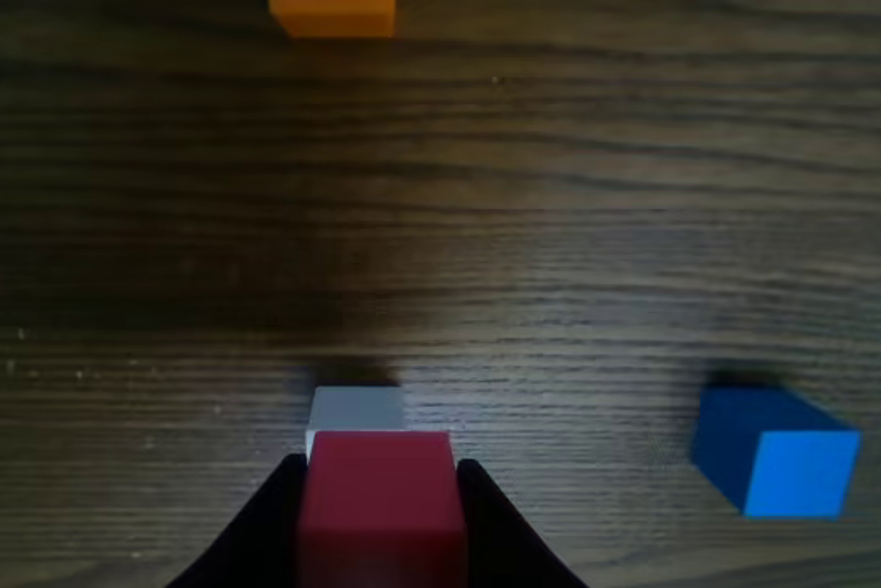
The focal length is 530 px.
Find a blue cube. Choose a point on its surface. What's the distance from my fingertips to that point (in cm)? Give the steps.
Where the fingertips would meet: at (376, 491), depth ≈ 9.6 cm
Blue cube: at (772, 449), depth ≈ 13.6 cm
Ahead = object depth - fingertip depth = 13.6 - 9.6 = 4.0 cm
Right of the fingertips ≈ 10.3 cm
Down from the fingertips ≈ 0.4 cm
Total distance = √(ahead² + right² + down²) = √(4.0² + 10.3² + 0.4²) = 11.1 cm
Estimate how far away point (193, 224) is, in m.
0.146
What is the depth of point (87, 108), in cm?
13.8
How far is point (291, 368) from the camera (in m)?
0.156
